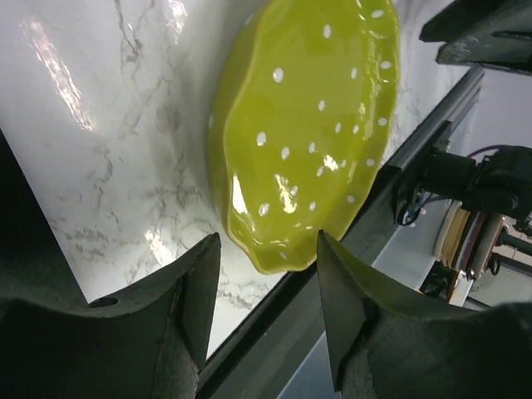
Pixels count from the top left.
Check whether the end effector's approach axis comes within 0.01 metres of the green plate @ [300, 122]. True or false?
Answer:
False
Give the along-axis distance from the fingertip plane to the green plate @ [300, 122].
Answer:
0.088 metres
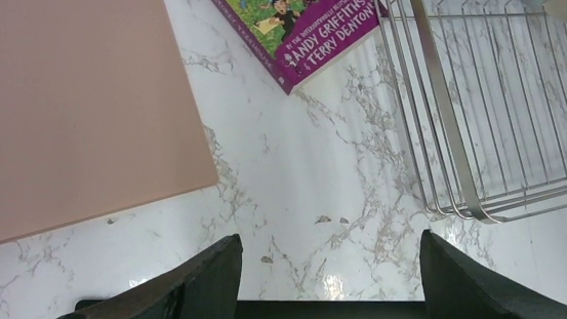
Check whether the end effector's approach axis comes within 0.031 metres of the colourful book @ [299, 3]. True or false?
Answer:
False
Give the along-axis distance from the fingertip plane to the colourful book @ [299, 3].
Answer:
0.286 metres
